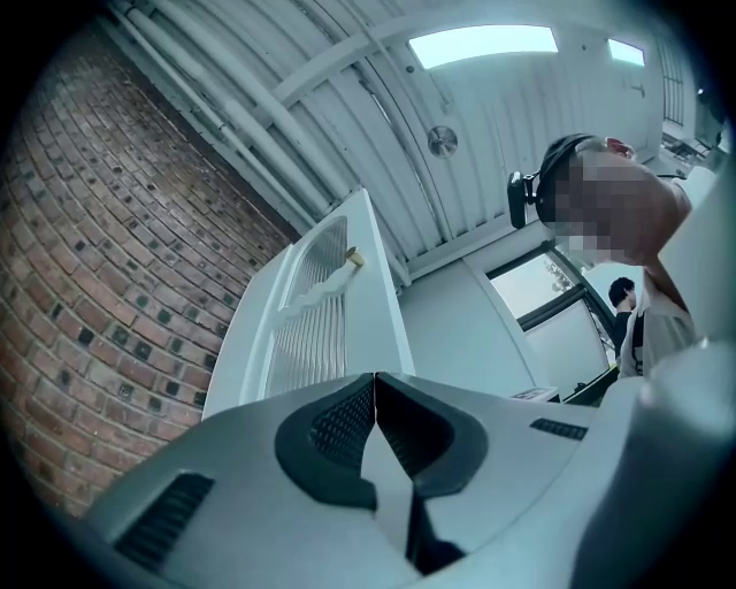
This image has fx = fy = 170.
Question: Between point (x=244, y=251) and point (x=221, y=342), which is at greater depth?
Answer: Point (x=244, y=251)

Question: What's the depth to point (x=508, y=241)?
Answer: 1499 mm

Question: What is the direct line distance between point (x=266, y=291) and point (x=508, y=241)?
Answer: 2114 mm

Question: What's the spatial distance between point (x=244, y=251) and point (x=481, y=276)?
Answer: 1805 mm

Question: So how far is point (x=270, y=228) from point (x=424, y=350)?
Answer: 1452 mm

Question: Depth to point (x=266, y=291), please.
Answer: 421 mm

